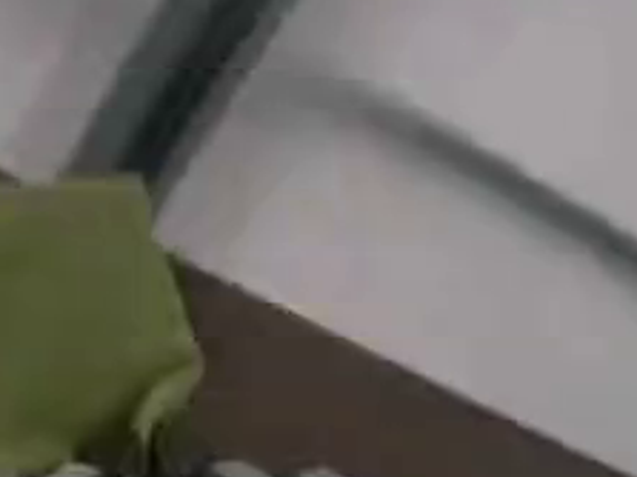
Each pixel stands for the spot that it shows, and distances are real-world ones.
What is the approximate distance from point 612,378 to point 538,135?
0.318 metres

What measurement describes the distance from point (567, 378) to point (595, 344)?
0.050 m

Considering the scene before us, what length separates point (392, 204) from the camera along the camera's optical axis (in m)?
0.925

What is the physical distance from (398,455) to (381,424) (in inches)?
1.12

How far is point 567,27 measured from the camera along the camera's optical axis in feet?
2.844

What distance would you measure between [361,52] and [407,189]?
0.148m

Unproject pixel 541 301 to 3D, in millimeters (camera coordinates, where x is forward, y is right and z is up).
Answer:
(1022, 214, -62)

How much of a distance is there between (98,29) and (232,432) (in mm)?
404

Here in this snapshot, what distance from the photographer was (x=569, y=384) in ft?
3.570

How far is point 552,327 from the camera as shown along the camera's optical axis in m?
1.043

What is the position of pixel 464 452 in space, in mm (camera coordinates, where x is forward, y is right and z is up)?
(683, 94, -146)

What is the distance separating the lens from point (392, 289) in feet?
3.208

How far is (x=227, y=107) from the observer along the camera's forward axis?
2.694 feet

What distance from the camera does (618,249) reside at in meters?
1.006

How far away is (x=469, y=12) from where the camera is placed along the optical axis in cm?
84.0

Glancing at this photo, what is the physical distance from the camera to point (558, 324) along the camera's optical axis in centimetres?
104.2

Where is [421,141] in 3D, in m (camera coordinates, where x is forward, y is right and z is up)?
(0.896, 0.087, 0.088)

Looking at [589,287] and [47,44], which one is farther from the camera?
[589,287]

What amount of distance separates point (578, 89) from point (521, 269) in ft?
0.619
